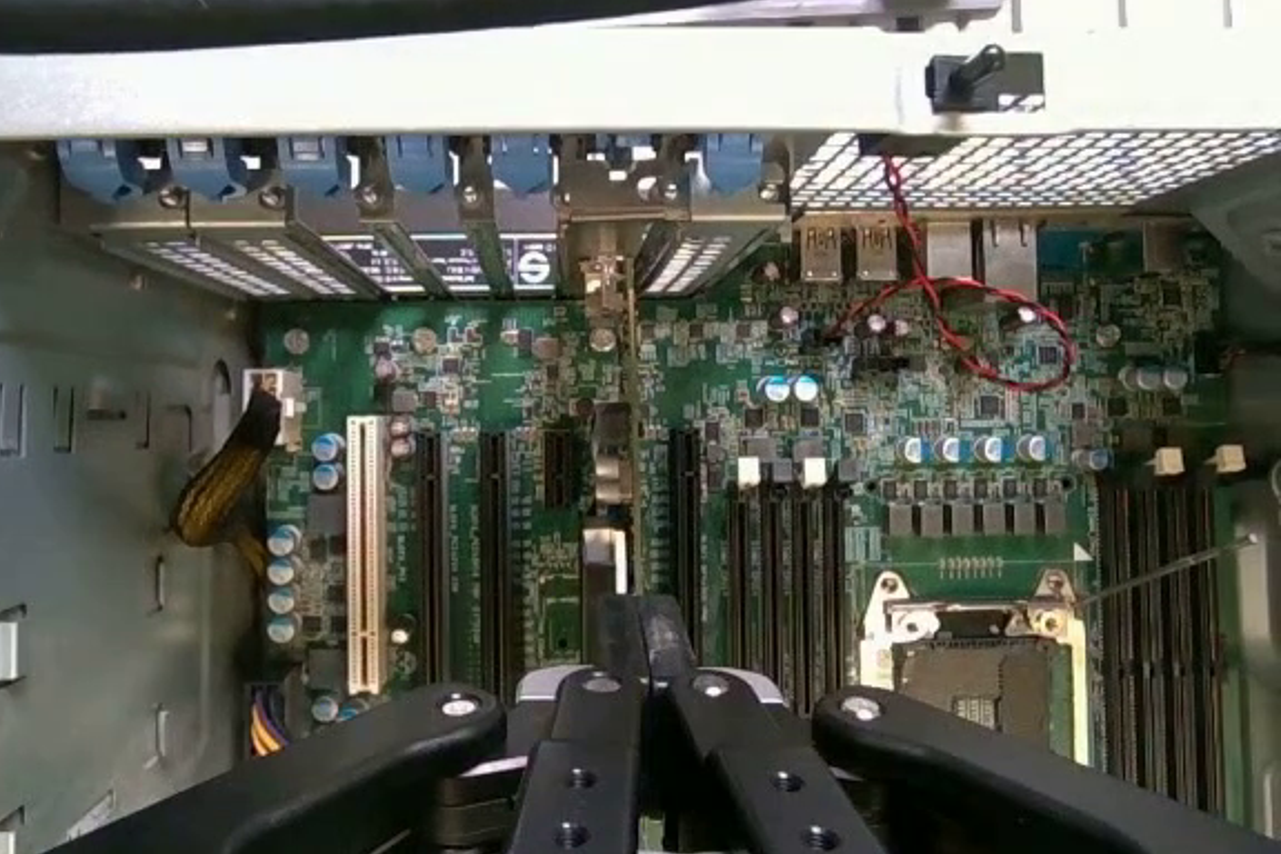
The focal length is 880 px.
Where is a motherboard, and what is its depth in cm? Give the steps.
Position in the image: (763, 450)
Edges: (268, 507), (1226, 521)
Span in pixels = sqrt((1226 - 268)^2 + (521 - 507)^2) = 958 px
Actual span ≈ 31.8 cm
Depth = focal length * actual span / span in pixels = 880 * 31.8 / 958 = 29.2 cm
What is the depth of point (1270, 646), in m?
0.28
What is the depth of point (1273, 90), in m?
0.14
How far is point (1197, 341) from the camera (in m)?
0.29
